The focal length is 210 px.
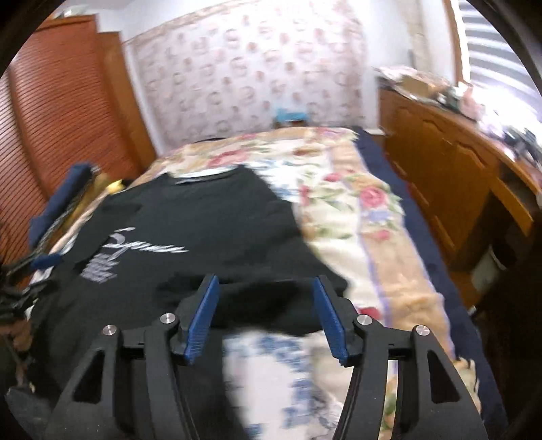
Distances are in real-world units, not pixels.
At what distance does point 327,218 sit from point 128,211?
543mm

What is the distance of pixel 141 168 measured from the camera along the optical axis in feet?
4.40

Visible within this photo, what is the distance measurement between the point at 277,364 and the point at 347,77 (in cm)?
213.1

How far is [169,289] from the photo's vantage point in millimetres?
191

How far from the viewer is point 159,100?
176.4cm

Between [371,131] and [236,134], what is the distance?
1.39 m

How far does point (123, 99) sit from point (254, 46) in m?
1.39

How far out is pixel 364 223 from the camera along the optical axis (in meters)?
0.59

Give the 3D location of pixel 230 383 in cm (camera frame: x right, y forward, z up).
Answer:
(-2.8, 12.9, -12.7)

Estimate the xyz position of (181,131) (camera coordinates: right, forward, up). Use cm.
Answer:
(-93.0, 203.3, 103.6)

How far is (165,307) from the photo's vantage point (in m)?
0.18

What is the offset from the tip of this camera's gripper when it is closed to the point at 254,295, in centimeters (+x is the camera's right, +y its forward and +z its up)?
(-1.0, 3.8, -2.3)

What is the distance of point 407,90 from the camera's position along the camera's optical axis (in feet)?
3.42

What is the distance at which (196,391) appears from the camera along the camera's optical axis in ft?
0.37

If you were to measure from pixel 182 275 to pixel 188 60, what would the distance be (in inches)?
87.21

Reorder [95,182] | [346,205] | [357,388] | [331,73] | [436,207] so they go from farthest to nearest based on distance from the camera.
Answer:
1. [331,73]
2. [436,207]
3. [346,205]
4. [95,182]
5. [357,388]

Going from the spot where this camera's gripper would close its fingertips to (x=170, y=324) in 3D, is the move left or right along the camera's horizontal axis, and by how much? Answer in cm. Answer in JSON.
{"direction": "left", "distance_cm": 3.7}

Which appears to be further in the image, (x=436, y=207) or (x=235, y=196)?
(x=436, y=207)

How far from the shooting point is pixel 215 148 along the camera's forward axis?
1.32m

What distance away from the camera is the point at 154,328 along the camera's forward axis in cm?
6.4

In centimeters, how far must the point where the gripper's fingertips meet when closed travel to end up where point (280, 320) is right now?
5.5

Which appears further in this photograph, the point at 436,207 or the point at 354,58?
the point at 354,58

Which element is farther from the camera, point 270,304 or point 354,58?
point 354,58

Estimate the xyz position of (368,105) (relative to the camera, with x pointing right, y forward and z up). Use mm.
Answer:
(1014, 1633, 1174)

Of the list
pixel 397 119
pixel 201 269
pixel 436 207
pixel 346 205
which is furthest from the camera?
pixel 397 119

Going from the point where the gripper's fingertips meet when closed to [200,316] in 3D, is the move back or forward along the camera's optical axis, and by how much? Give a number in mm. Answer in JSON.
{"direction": "back", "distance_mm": 52}

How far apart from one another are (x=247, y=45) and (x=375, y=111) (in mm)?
1404
